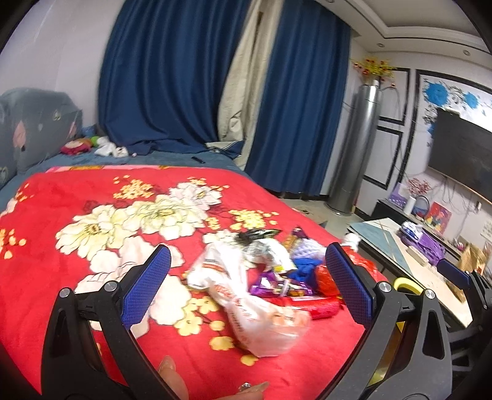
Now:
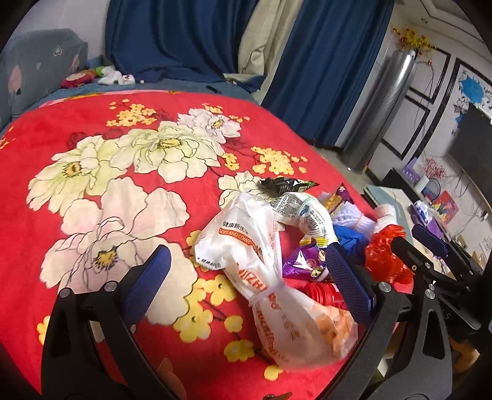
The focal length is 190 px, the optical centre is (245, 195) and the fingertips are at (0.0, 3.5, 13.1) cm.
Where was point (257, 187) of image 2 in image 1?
[234, 240]
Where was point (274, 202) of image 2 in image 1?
[246, 249]
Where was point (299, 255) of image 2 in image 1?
[262, 279]
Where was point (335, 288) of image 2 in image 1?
[293, 299]
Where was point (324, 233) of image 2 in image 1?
[280, 262]
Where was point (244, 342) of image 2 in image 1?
[225, 338]
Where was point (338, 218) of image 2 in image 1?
[300, 252]
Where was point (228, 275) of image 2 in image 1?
[212, 294]
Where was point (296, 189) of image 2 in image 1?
[263, 236]
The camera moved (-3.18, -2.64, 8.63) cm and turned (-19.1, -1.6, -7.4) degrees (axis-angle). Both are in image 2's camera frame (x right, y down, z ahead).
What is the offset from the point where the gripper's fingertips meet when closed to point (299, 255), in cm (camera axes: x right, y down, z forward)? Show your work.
In image 1: (262, 279)
Lens distortion: too large to triangulate
Estimated depth ~ 17.1 cm
Right of the camera ~ 5.1 cm
Down from the camera ~ 5.7 cm
Offset = (right, down, depth) - fingertips = (5.1, 5.7, 17.1) - (0.0, 3.5, 13.1) = (5.1, 2.2, 4.0) cm
Between the fingers? no
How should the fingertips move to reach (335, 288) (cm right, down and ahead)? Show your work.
In image 1: (293, 299)
Lens distortion: significant, but it mostly cancels in the depth
Corrected for the turn = (293, 299) rotated by (19.1, 1.6, 7.4) degrees = (284, 232)
Disparity in y = 232 - 288 = -56 px
Pixels from centre = 232 - 195 = 37 px
Depth = (focal length * move down - pixels from centre * move ahead) / disparity = (190 * (-2.64) - 37 * 8.63) / (-56) = (-501.6 - 319.31) / (-56) = -820.91 / (-56) = 14.7 cm
Right of the camera ~ 8.3 cm
Down from the camera ~ 8.6 cm
Offset = (right, down, depth) - fingertips = (8.3, 8.6, 14.7) - (0.0, 3.5, 13.1) = (8.3, 5.1, 1.6) cm
Between the fingers? no
